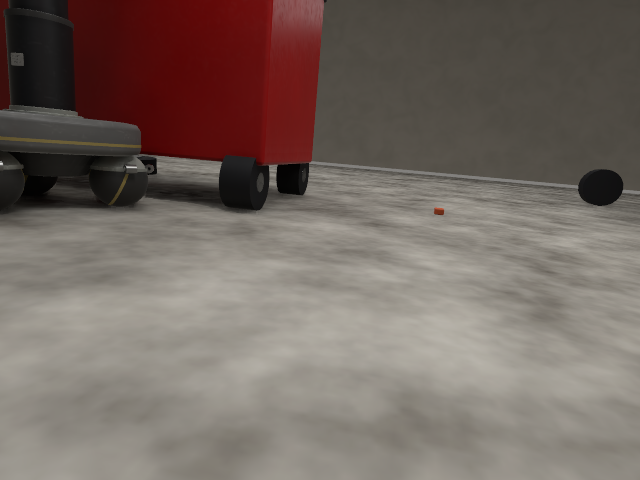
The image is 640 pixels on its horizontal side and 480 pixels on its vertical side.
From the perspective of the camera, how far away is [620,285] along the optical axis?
0.91 metres

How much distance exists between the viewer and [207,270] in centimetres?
77.2

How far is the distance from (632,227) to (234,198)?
1802 millimetres

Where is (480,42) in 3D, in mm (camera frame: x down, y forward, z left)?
(-3214, 6916, -2612)

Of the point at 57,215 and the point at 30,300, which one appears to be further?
the point at 57,215

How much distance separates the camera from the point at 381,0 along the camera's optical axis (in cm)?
711.2

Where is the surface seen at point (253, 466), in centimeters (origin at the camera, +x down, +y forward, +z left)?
(16.7, 31.3, 4.9)

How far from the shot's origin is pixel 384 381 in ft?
1.46

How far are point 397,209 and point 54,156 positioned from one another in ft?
4.23

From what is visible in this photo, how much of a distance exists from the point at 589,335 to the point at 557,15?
775.7 cm

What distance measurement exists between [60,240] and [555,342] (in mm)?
931

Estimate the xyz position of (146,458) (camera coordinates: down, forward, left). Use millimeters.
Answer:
(160, 312, 127)

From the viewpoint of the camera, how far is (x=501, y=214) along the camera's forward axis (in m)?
2.02

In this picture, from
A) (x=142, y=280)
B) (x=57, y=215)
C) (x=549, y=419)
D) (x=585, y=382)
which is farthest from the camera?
(x=57, y=215)

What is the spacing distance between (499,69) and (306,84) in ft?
20.57

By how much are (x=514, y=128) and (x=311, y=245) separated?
7.08m

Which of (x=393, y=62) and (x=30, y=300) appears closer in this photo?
(x=30, y=300)

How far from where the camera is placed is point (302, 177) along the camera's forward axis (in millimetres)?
2065

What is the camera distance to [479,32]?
6.89 m

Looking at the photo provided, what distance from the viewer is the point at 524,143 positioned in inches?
277.80

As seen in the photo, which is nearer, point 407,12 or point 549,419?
point 549,419

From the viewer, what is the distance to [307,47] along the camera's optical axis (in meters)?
1.78

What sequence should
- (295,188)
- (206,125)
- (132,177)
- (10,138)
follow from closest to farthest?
1. (10,138)
2. (132,177)
3. (206,125)
4. (295,188)
